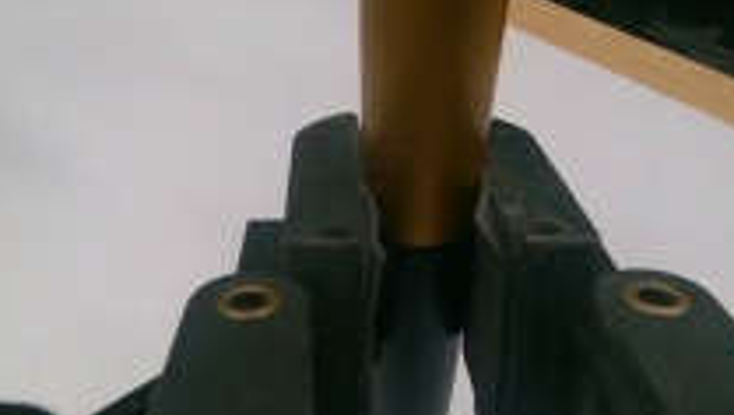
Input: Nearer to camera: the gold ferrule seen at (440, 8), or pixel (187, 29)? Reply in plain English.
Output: Going with the gold ferrule seen at (440, 8).
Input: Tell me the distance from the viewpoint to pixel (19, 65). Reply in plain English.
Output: It's roughly 14.5 inches from the lens.
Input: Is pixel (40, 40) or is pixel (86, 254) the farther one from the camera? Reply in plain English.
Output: Pixel (40, 40) is the more distant one.
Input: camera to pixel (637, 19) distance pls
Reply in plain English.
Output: Somewhere near 73.2 inches.
